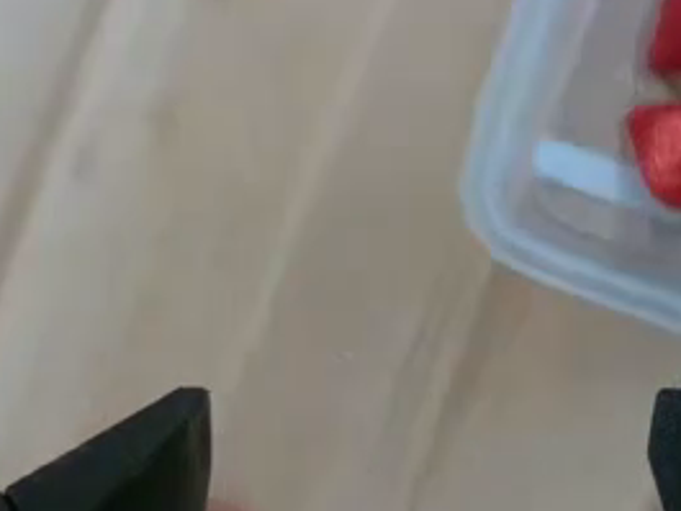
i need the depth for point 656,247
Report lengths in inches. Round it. About 10 in
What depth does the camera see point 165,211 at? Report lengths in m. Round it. About 0.28 m
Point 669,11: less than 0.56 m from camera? Yep
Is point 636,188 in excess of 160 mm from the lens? Yep
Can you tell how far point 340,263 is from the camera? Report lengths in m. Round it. About 0.27 m
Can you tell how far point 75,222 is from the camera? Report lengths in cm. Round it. About 28 cm
